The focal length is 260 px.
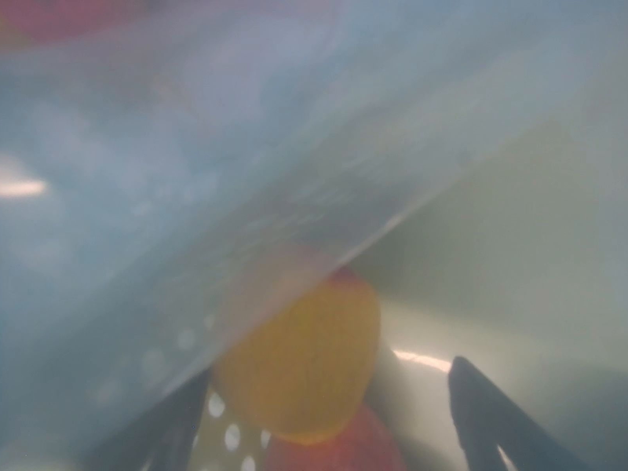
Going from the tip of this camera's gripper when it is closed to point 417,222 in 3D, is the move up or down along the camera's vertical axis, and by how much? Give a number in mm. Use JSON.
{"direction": "up", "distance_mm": 52}

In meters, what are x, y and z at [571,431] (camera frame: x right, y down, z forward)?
(0.111, 0.079, 0.115)

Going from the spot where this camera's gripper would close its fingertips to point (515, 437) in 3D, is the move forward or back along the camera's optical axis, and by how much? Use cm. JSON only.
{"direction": "back", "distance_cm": 3.3}

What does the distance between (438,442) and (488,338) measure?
5.6 centimetres

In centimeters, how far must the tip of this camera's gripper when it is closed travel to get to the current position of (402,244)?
6.4

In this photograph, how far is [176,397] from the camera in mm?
83

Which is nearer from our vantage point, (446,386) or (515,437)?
(515,437)

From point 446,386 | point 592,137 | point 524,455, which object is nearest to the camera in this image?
point 524,455

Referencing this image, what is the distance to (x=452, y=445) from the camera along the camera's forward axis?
13.1 centimetres

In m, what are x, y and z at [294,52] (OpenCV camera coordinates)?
(-0.009, -0.084, 0.125)

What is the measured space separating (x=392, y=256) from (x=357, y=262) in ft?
0.057

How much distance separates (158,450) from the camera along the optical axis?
82 millimetres

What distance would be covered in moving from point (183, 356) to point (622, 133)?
239mm

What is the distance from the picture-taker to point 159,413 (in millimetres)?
76

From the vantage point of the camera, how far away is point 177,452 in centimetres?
8.5

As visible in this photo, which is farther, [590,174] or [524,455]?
[590,174]

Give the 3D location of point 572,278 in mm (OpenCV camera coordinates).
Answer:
(107, 17, 107)

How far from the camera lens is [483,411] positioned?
77mm

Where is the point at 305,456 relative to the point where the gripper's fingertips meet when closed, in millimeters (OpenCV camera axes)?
(-6, 30, 3)

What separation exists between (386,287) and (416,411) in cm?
6.0

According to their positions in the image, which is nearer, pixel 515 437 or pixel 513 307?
pixel 515 437

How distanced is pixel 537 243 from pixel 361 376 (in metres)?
0.090

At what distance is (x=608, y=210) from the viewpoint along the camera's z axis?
0.100m

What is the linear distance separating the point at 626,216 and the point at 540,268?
34mm

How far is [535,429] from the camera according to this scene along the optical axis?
0.214 ft

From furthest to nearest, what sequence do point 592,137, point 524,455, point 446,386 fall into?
point 446,386 > point 592,137 > point 524,455

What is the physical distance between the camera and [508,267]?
4.46 inches
